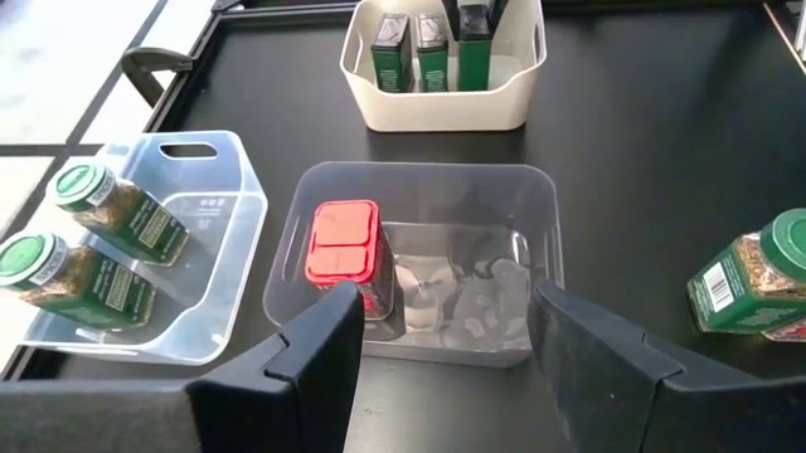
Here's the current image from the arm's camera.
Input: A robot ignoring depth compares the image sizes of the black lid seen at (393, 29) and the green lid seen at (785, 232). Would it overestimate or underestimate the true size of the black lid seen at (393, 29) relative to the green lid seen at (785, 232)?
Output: underestimate
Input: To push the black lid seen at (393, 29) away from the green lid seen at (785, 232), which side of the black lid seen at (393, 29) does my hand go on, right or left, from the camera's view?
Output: right
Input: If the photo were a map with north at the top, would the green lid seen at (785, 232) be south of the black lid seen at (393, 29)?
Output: yes
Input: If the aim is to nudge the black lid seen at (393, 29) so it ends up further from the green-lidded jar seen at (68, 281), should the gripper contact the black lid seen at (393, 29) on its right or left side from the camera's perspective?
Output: left
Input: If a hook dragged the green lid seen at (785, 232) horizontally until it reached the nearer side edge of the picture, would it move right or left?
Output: right
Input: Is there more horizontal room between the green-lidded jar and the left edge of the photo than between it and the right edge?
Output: no
